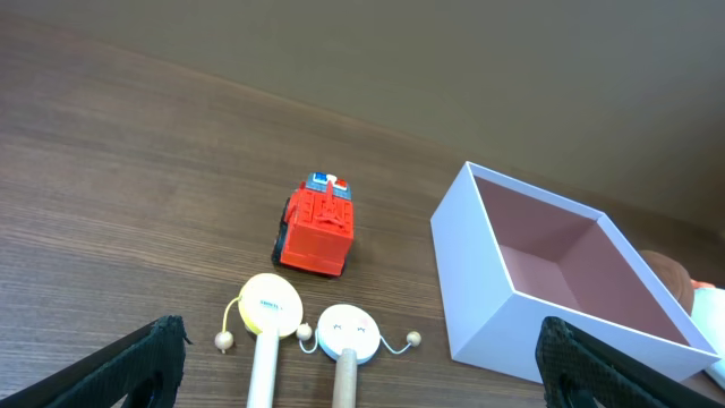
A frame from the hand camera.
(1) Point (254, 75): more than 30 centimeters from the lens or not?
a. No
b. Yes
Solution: b
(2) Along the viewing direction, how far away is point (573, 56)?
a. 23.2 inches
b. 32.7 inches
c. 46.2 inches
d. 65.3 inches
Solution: a
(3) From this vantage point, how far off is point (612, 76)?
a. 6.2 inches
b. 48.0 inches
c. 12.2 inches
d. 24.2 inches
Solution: d
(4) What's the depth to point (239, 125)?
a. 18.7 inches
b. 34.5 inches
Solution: a
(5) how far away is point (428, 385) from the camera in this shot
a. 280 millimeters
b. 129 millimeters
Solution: a
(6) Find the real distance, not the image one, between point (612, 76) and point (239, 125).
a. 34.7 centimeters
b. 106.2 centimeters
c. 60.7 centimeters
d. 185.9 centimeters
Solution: c
